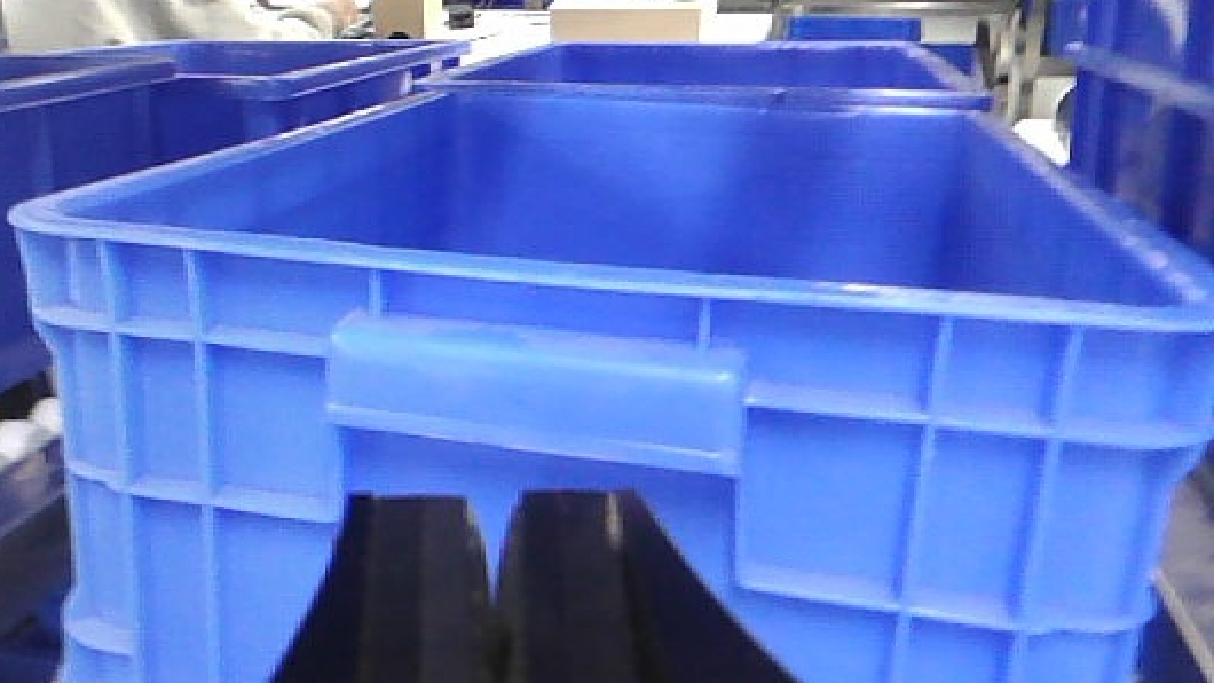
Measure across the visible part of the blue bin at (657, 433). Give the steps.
Actual size ≈ 28.5 cm
Edge pixels: (57, 366), (1171, 491)
Size in the image = √((1171 − 57)² + (491 − 366)²) = 1121 px
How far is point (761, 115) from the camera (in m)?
0.634
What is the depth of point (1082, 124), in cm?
86.1
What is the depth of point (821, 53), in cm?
92.0
